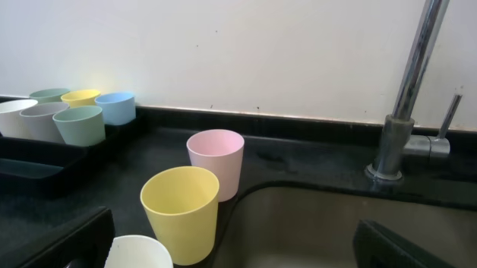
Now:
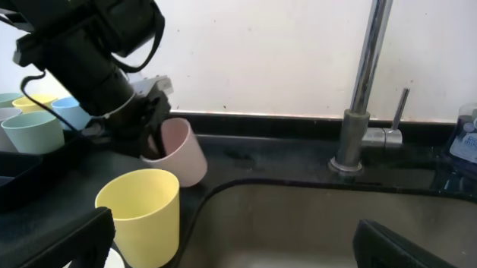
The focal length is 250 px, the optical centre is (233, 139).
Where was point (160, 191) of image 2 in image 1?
[201, 190]
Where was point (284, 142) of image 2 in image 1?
[317, 146]
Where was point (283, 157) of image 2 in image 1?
[317, 161]
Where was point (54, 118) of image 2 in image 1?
[99, 113]
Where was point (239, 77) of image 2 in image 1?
[274, 78]
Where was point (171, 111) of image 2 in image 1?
[204, 110]
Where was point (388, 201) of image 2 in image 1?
[431, 214]
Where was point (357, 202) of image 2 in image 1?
[395, 212]
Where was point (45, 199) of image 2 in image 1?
[88, 189]
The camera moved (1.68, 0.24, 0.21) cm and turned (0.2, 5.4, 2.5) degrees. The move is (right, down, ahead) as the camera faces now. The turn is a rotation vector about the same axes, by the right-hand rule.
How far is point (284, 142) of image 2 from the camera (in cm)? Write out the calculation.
Same point in image 1: (317, 146)
Lens distortion: small
With the camera's turn undone = (317, 146) rotated by (-0.2, -5.4, -2.5) degrees = (292, 144)
Parallax in x = 292 - 284 = 8 px, too small to triangulate
Estimated depth ≈ 49.2 cm
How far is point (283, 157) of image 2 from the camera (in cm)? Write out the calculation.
Same point in image 1: (317, 161)
Lens distortion: small
With the camera's turn undone = (317, 161) rotated by (-0.2, -5.4, -2.5) degrees = (292, 158)
Parallax in x = 292 - 283 = 9 px, too small to triangulate
Estimated depth ≈ 44.3 cm
